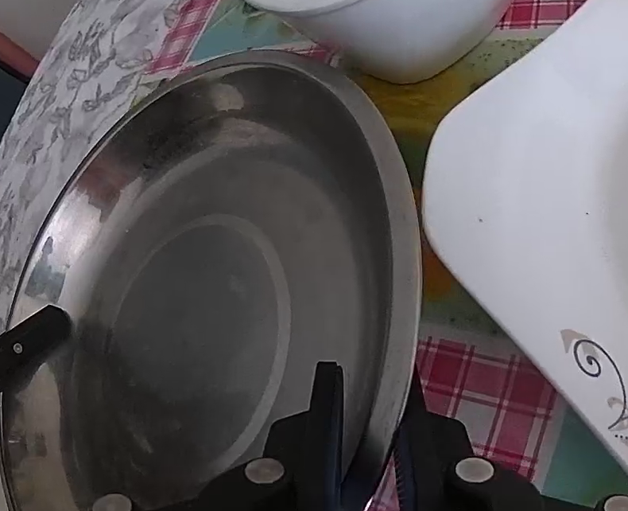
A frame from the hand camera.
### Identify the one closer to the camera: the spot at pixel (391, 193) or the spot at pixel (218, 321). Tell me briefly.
The spot at pixel (391, 193) is the nearer one.

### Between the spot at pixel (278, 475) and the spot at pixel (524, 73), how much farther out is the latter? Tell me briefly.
0.051 m farther.

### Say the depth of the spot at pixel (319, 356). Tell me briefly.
About 0.146 m from the camera.

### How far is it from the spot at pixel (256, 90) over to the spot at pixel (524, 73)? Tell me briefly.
Straight line: 0.098 m.

